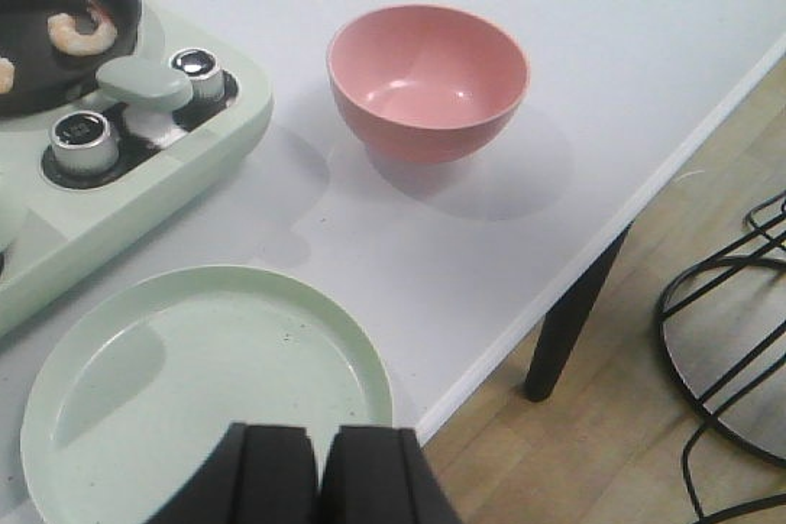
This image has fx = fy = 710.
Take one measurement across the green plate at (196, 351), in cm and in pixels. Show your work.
Actual size: about 18.2 cm
Edges: (22, 459), (356, 322)
Size in the image = sqrt((356 - 22)^2 + (459 - 322)^2) = 361 px
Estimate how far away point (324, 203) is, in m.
0.478
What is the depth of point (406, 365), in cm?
40.4
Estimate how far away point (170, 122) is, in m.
0.425
